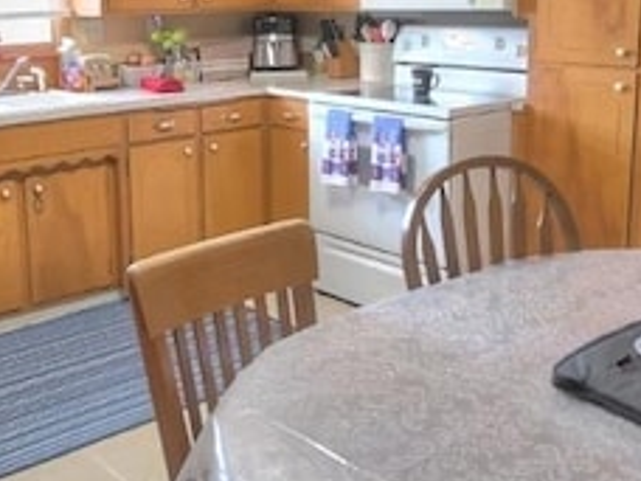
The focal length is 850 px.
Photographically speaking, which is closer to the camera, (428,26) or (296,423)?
(296,423)

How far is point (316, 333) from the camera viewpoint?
1.50 meters

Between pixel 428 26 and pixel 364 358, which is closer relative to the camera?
pixel 364 358

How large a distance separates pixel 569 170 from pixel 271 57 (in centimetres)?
177

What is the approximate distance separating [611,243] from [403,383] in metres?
2.20

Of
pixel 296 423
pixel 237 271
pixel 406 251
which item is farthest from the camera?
pixel 406 251

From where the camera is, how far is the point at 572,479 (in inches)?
43.1

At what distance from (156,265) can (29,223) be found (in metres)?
2.25

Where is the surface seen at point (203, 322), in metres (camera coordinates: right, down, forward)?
(-0.20, 0.13, 1.46)

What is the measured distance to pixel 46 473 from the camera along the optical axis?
247cm

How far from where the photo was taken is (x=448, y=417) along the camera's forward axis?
1234mm

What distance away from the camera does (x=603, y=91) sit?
319 cm

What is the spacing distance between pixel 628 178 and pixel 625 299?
1638 millimetres

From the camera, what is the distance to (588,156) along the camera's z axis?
3289 millimetres

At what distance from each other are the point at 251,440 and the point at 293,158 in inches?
112

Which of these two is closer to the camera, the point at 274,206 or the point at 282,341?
the point at 282,341

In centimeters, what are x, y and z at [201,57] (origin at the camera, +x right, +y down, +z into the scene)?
(-63, -96, 435)

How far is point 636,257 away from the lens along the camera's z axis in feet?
6.38

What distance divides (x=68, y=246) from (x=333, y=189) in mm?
1154

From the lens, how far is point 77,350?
3.26 m

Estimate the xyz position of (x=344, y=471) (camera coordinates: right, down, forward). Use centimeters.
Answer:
(2, 28, 110)

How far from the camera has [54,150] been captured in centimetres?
337

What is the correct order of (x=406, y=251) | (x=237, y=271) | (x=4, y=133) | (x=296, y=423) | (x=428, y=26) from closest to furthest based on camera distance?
(x=296, y=423) < (x=237, y=271) < (x=406, y=251) < (x=4, y=133) < (x=428, y=26)
